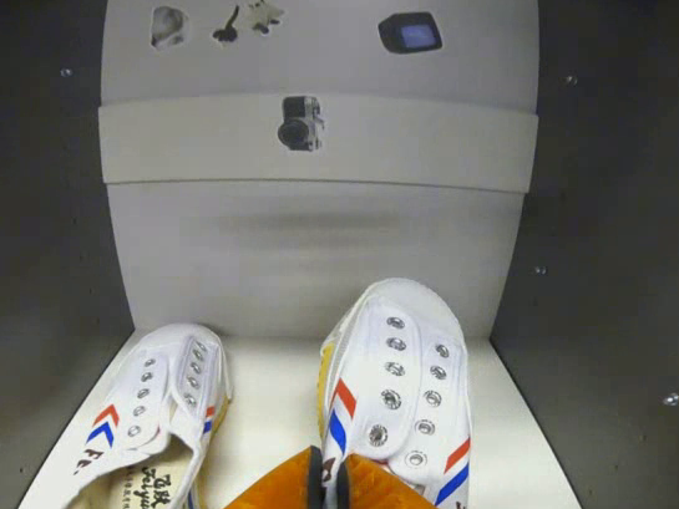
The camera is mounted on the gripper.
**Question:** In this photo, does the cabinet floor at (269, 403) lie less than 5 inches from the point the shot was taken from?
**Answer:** No

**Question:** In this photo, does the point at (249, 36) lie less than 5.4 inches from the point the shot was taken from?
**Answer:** No

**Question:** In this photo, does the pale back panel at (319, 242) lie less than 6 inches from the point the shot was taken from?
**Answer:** No

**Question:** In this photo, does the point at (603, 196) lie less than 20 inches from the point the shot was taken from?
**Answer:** Yes

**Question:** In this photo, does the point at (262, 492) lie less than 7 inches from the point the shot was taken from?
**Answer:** Yes

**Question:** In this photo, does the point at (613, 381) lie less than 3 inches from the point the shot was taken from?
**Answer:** No

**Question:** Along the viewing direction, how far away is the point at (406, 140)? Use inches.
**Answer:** About 11.5 inches

